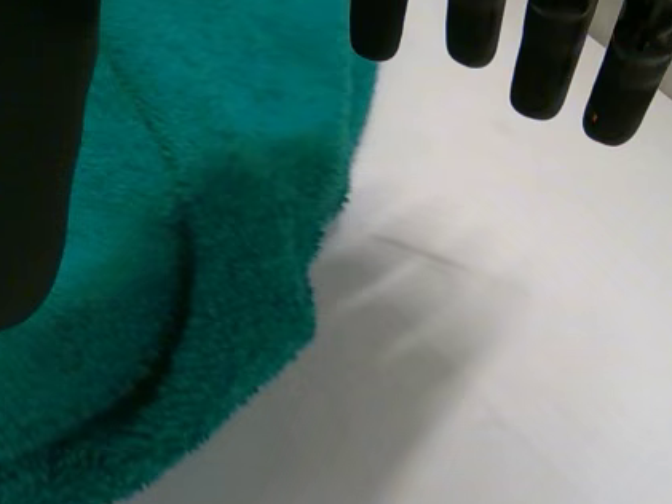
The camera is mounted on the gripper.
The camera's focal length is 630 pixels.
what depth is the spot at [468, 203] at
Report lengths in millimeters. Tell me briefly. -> The spot at [468, 203] appears at a camera distance of 314 mm.
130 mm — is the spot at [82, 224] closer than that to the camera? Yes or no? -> No
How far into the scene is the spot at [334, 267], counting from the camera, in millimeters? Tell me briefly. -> The spot at [334, 267] appears at a camera distance of 242 mm.
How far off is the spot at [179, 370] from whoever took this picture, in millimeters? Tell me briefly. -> Along the camera's viewing axis, the spot at [179, 370] is 180 mm out.
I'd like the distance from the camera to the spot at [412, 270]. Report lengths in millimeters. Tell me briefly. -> Looking through the camera, the spot at [412, 270] is about 260 mm away.
